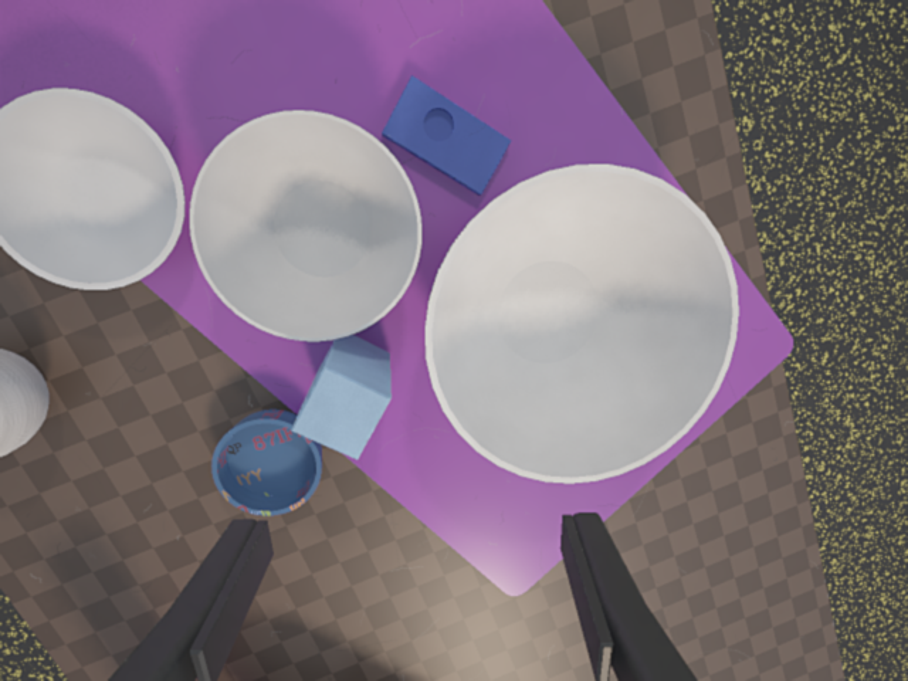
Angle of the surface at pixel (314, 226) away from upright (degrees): 90°
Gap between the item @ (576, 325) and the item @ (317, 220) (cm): 1.0 centimetres
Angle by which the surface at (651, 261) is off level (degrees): 51°
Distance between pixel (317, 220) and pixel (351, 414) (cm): 11.2 centimetres
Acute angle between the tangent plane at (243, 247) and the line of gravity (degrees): 30°
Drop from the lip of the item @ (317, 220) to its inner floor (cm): 4.8 centimetres
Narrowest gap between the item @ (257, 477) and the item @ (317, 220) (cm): 6.2 centimetres
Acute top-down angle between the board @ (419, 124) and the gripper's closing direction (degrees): 31°
